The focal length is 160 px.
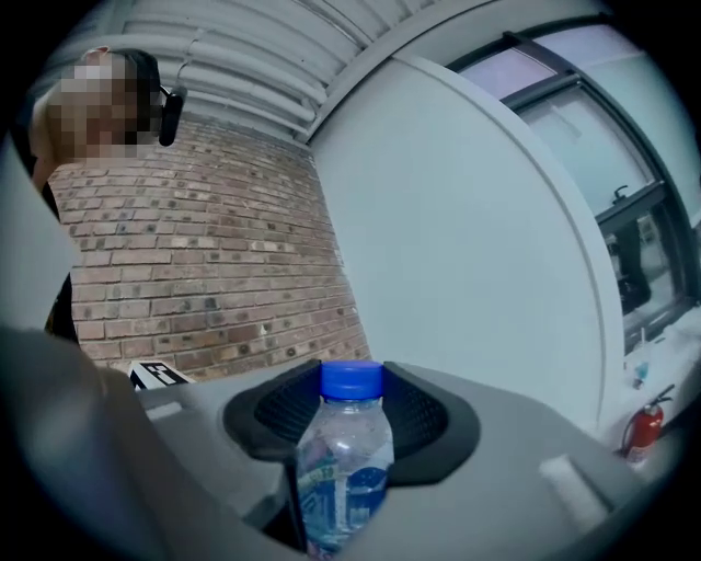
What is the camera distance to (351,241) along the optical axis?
971mm

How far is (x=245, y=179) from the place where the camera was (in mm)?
711

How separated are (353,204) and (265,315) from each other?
0.77m

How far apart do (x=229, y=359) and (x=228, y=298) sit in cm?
21.2

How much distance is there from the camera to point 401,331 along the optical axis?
2.530ft

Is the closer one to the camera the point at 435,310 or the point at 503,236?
the point at 503,236

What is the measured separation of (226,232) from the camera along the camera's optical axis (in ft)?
1.88

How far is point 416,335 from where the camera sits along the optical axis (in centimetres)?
72.0

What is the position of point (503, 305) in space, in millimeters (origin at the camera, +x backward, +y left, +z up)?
(-477, -550, -96)

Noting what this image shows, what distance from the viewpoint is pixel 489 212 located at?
491mm

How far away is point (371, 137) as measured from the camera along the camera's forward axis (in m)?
0.83

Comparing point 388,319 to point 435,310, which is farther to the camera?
point 388,319

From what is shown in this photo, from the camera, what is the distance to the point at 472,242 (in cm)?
54.6

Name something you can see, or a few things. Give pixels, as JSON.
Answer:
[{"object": "bottle", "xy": [345, 472]}]

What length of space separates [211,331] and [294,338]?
306mm

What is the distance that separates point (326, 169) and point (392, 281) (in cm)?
98.1

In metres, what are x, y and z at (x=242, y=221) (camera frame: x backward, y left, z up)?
(-0.637, 0.488, 0.254)

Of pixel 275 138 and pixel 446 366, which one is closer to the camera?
pixel 446 366
